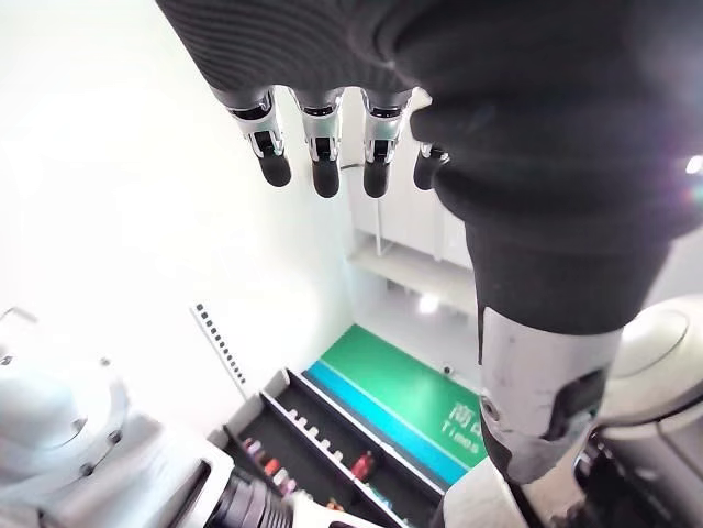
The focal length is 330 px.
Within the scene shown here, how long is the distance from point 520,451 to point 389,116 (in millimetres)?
137

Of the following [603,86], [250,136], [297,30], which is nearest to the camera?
[603,86]

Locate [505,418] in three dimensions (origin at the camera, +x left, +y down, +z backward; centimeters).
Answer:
(-4.1, 4.1, -9.4)

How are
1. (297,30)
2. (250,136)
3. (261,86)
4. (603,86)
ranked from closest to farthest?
(603,86) → (297,30) → (261,86) → (250,136)

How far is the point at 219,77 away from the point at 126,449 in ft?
0.64

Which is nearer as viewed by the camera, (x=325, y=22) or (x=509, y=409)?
(x=325, y=22)

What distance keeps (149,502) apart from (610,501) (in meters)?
0.23

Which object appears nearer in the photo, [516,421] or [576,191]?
[576,191]

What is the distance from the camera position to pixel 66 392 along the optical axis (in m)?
0.16

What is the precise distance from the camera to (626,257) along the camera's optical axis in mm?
61

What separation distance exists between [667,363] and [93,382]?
284 mm

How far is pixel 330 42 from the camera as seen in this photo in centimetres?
6.8

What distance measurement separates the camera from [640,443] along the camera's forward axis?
0.15m

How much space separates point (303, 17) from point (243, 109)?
68mm

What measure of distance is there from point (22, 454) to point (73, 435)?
1.9 centimetres

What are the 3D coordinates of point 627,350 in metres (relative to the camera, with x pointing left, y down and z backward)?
(-0.133, 0.038, -0.164)

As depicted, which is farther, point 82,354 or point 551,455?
point 82,354

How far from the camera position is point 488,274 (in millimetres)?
76

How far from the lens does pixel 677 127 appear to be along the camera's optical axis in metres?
0.05

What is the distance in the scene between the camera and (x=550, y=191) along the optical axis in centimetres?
5.7

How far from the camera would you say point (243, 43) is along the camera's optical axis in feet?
0.24

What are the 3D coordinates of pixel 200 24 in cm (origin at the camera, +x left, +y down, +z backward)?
(3.4, -5.2, -7.0)

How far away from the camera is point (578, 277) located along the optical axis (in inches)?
2.55
